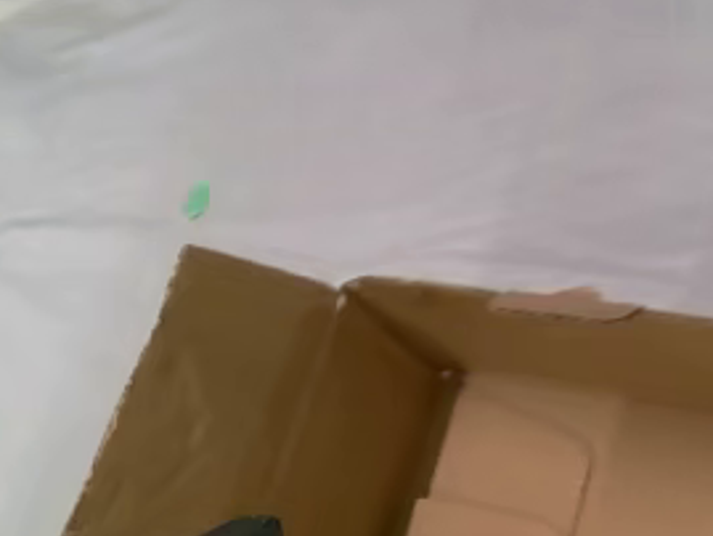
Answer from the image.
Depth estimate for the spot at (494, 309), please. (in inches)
16.4 inches
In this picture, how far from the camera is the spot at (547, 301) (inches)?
16.0 inches
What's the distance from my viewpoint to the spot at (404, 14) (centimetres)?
68.3 centimetres
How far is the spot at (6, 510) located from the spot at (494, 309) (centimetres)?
38.2 centimetres
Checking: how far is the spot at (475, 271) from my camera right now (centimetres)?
56.6 centimetres
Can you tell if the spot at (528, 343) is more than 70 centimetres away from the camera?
no
